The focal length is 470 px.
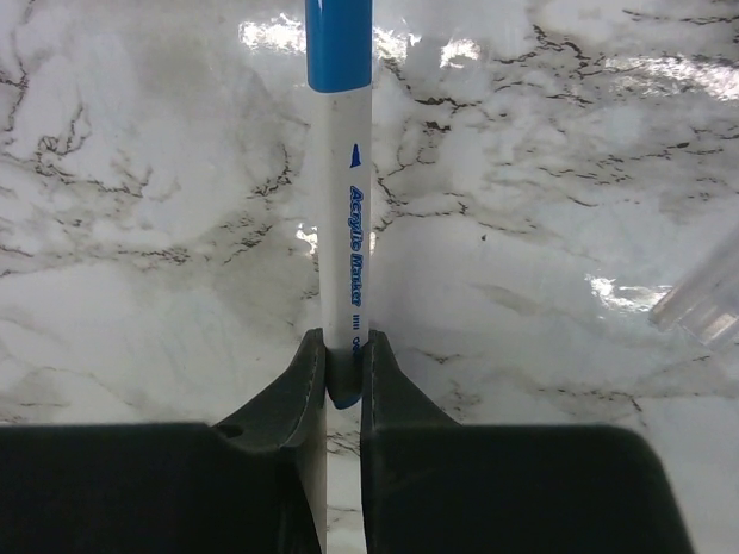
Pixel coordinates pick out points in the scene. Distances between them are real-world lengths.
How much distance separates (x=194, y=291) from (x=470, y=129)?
111 millimetres

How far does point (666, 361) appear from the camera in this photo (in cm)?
13.3

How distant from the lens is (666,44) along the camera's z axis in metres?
0.110

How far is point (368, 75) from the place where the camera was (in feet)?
0.304

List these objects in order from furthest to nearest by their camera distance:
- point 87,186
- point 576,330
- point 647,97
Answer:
point 87,186 → point 576,330 → point 647,97

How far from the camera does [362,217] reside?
4.30 inches

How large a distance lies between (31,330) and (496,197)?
203 millimetres

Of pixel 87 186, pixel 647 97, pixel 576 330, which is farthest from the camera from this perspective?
pixel 87 186

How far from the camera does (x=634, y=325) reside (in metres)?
0.132

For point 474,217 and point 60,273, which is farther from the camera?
point 60,273

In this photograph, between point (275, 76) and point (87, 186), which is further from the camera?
point (87, 186)

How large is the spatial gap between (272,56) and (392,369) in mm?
97

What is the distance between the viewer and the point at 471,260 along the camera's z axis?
139 mm

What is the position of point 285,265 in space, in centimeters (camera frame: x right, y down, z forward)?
(-2.8, -0.4, 15.7)

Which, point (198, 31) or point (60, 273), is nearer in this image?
point (198, 31)

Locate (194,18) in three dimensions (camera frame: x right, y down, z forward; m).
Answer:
(-0.052, -0.077, 0.139)

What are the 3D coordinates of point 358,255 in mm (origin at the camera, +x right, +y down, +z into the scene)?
(-3, -5, 114)

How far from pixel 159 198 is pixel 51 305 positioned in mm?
79

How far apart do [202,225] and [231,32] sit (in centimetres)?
6.2

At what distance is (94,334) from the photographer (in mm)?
193

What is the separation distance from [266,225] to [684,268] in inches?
4.85

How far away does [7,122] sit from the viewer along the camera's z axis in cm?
17.1

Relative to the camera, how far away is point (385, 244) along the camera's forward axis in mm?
145
